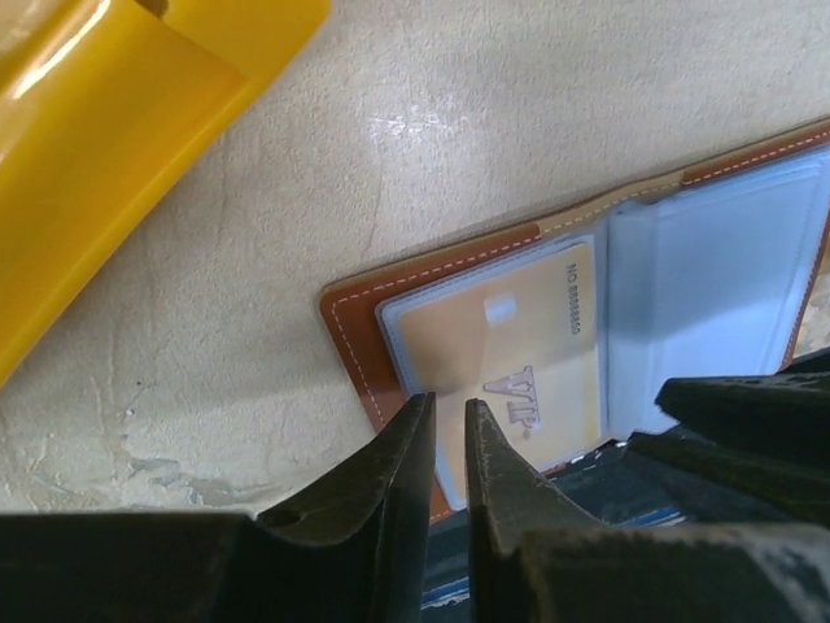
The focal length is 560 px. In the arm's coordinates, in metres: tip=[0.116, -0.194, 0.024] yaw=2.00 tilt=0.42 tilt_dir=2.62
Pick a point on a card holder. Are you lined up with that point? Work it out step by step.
Card holder: at (690, 253)
Going straight down, the gripper lands at: (438, 382)
Offset right in the picture ≈ 0.073 m
Offset up in the picture ≈ 0.032 m
Picture right, in the arm's axes = (cos(yaw), sin(yaw)) = (cos(2.00), sin(2.00)) = (-0.416, 0.909)
Picture up, in the arm's axes = (-sin(yaw), cos(yaw)) = (-0.909, -0.416)
Move = offset right × picture right + offset up × picture up = 0.073 × (-0.416, 0.909) + 0.032 × (-0.909, -0.416) = (-0.059, 0.053) m
New position = tip + move = (0.116, -0.194) + (-0.059, 0.053) = (0.057, -0.141) m
Distance to move = √((-0.059)² + 0.053²) = 0.079 m
Lined up (within 0.02 m)? 0.079 ≥ 0.02, so no
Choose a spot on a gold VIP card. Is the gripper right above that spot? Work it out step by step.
Gold VIP card: at (492, 334)
Going straight down, the gripper lands at: (438, 382)
Offset right in the picture ≈ 0.015 m
Offset up in the picture ≈ 0.014 m
Picture right, in the arm's axes = (cos(yaw), sin(yaw)) = (cos(2.00), sin(2.00)) = (-0.416, 0.909)
Picture up, in the arm's axes = (-sin(yaw), cos(yaw)) = (-0.909, -0.416)
Move = offset right × picture right + offset up × picture up = 0.015 × (-0.416, 0.909) + 0.014 × (-0.909, -0.416) = (-0.019, 0.008) m
New position = tip + move = (0.116, -0.194) + (-0.019, 0.008) = (0.097, -0.186) m
Distance to move = √((-0.019)² + 0.008²) = 0.021 m
Lined up (within 0.02 m)? 0.021 ≥ 0.02, so no
